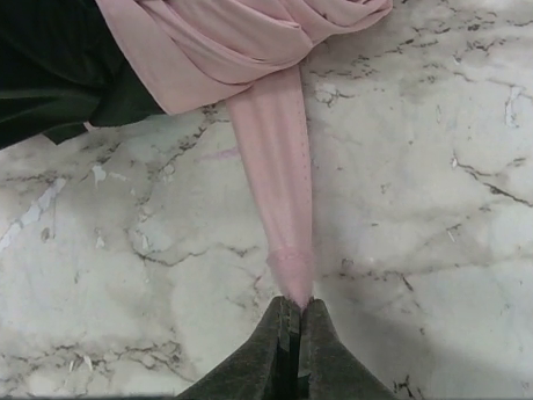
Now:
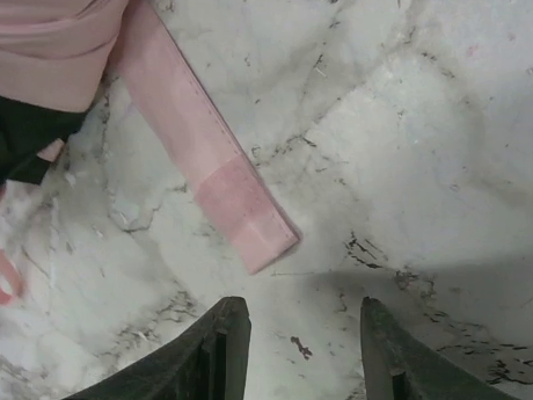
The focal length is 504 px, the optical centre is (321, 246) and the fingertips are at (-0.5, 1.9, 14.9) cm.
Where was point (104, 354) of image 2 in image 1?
[17, 358]
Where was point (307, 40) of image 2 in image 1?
[453, 206]
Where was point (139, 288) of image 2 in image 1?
[119, 315]
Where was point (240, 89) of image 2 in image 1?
[362, 206]
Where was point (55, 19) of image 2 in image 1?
[240, 51]
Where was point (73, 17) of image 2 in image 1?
[254, 59]
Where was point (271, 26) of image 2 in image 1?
[425, 176]
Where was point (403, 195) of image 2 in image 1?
[475, 369]
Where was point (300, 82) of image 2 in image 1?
[427, 234]
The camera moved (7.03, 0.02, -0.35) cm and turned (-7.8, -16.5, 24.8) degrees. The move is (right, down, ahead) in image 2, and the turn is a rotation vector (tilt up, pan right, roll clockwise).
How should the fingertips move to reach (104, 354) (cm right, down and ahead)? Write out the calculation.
Match in image 1: (17, 358)
Lens distortion: small
Corrected for the turn = (17, 358) rotated by (7.8, 16.5, -24.8) degrees = (241, 354)
Disparity in x = 241 - 104 = 137 px
Pixels from centre = 241 - 321 = -80 px
Depth = (focal length * move right - pixels from centre * move ahead) / disparity = (504 * 7.03 - (-80) * (-0.35)) / 137 = (3543.12 - 28) / 137 = 3515.12 / 137 = 25.7 cm
Right of the camera = (x - centre x) * depth / focal length = (104 - 321) * 25.7 / 504 = -11.1 cm
Down from the camera = (y - centre y) * depth / focal length = (354 - 246) * 25.7 / 504 = 5.5 cm
Offset = (right, down, depth) - fingertips = (-11.1, 5.5, 25.7) - (-0.5, 1.9, 14.9) = (-10.6, 3.6, 10.8) cm
Would the fingertips close on that exact spot? no
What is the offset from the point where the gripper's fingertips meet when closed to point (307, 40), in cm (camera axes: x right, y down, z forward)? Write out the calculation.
Match in image 1: (453, 206)
Lens distortion: small
Corrected for the turn = (453, 206) rotated by (7.8, 16.5, -24.8) degrees = (576, 34)
Disparity in x = 576 - 307 = 269 px
Pixels from centre = 576 - 321 = 255 px
Depth = (focal length * move right - pixels from centre * move ahead) / disparity = (504 * 7.03 - 255 * (-0.35)) / 269 = (3543.12 - (-89.25)) / 269 = 3632.37 / 269 = 13.5 cm
Right of the camera = (x - centre x) * depth / focal length = (307 - 321) * 13.5 / 504 = -0.4 cm
Down from the camera = (y - centre y) * depth / focal length = (40 - 246) * 13.5 / 504 = -5.5 cm
Offset = (right, down, depth) - fingertips = (-0.4, -5.5, 13.5) - (-0.5, 1.9, 14.9) = (0.1, -7.4, -1.4) cm
Would the fingertips close on that exact spot? no
